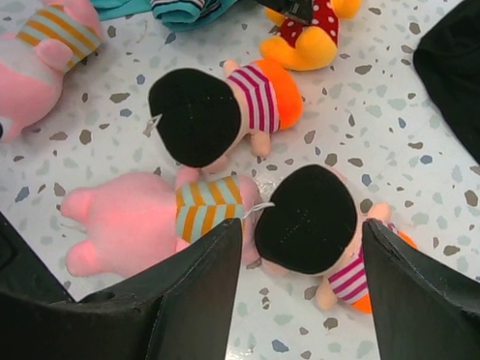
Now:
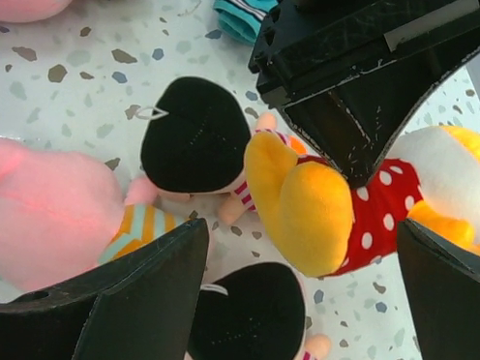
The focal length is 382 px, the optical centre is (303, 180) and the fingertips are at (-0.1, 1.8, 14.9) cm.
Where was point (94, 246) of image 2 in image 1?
[166, 223]
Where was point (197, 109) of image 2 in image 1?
[176, 94]
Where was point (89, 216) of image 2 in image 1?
[152, 207]
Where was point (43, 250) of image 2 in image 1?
[136, 243]
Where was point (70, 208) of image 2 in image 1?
[136, 208]
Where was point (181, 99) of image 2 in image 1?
[161, 96]
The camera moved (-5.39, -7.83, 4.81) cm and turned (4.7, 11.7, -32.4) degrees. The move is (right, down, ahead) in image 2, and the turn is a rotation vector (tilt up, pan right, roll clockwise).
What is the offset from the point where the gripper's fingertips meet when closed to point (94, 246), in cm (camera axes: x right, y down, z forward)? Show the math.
In image 1: (166, 223)
Lens distortion: small
With the camera's turn undone = (166, 223) rotated by (-4.7, -11.7, 32.4) degrees = (62, 147)
Parallax in y = 147 - 246 = -99 px
Pixels from centre = 147 - 180 = -33 px
Depth = (focal length * move down - pixels from centre * move ahead) / parallax = (382 * (-7.83) - (-33) * 4.81) / (-99) = (-2991.06 - (-158.73)) / (-99) = -2832.33 / (-99) = 28.6 cm
Right of the camera ≈ -15.9 cm
Down from the camera ≈ 5.0 cm
Offset = (right, down, depth) - fingertips = (-15.9, 5.0, 28.6) - (-0.1, 1.8, 14.9) = (-15.8, 3.2, 13.7) cm
Would the fingertips close on that exact spot? no
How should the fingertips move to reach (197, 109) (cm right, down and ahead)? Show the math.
In image 1: (176, 94)
Lens distortion: small
With the camera's turn undone = (176, 94) rotated by (-4.7, -11.7, 32.4) degrees = (154, 40)
Parallax in y = 40 - 109 = -69 px
Pixels from centre = 40 - 180 = -140 px
Depth = (focal length * move down - pixels from centre * move ahead) / parallax = (382 * (-7.83) - (-140) * 4.81) / (-69) = (-2991.06 - (-673.4)) / (-69) = -2317.66 / (-69) = 33.6 cm
Right of the camera = (x - centre x) * depth / focal length = (197 - 303) * 33.6 / 382 = -9.3 cm
Down from the camera = (y - centre y) * depth / focal length = (109 - 180) * 33.6 / 382 = -6.2 cm
Offset = (right, down, depth) - fingertips = (-9.3, -6.2, 33.6) - (-0.1, 1.8, 14.9) = (-9.2, -8.0, 18.7) cm
Would the fingertips close on that exact spot? no
